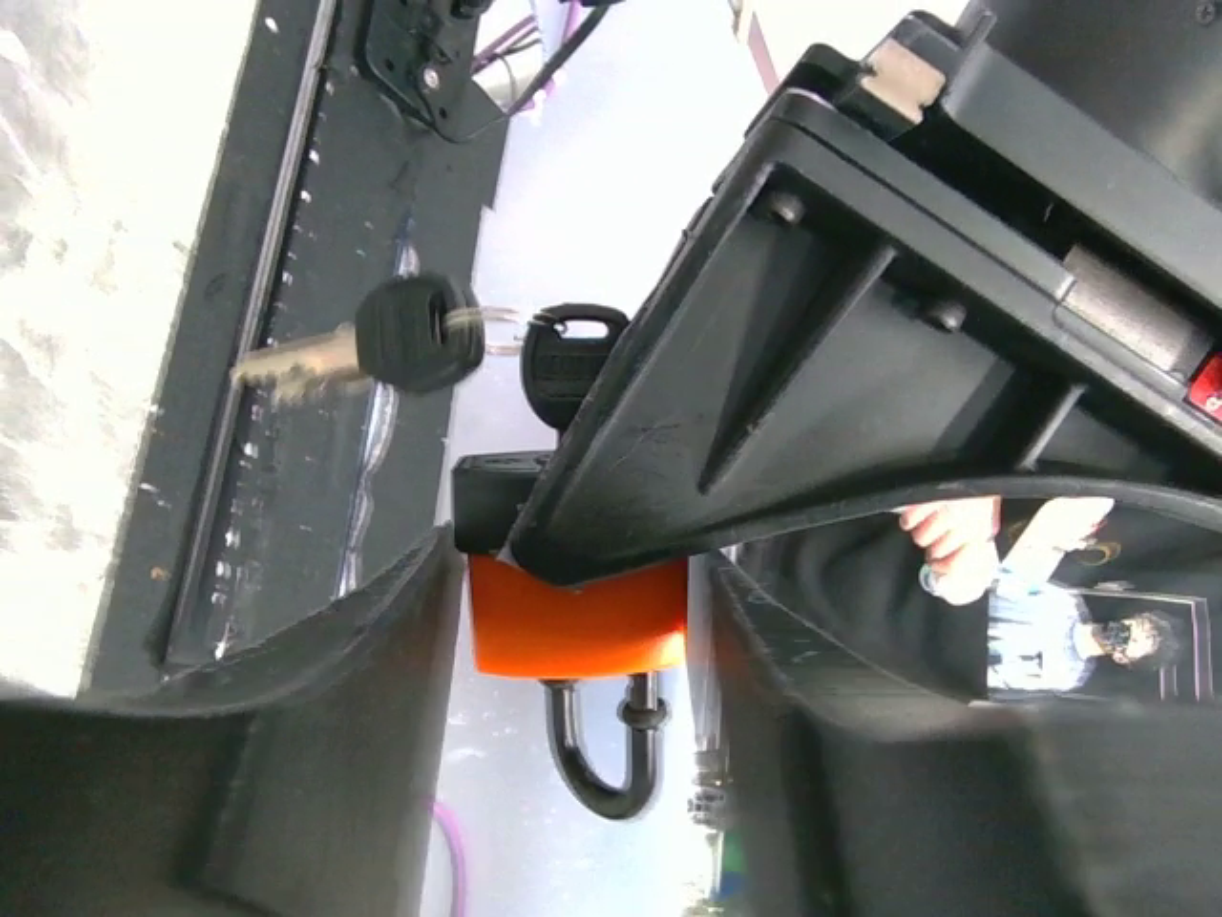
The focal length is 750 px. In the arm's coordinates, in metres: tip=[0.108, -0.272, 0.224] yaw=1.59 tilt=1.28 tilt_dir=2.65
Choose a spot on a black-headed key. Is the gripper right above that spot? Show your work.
Black-headed key: pixel (562, 362)
Going straight down, the gripper lands at: (75, 540)
Offset right in the picture ≈ -0.014 m (measured in the arm's xy plane; from this camera angle, the point appears right of the landing spot)
Offset up in the picture ≈ 0.035 m
Picture right, in the arm's axes = (cos(yaw), sin(yaw)) = (cos(1.59), sin(1.59)) = (-0.019, 1.000)
Picture up, in the arm's axes = (-sin(yaw), cos(yaw)) = (-1.000, -0.019)
Move = offset right × picture right + offset up × picture up = -0.014 × (-0.019, 1.000) + 0.035 × (-1.000, -0.019) = (-0.035, -0.015) m
New position = tip + move = (0.108, -0.272) + (-0.035, -0.015) = (0.073, -0.287) m
Length of the move = √((-0.035)² + (-0.015)²) = 0.038 m
Lined up (within 0.02 m)? 0.038 ≥ 0.02, so no
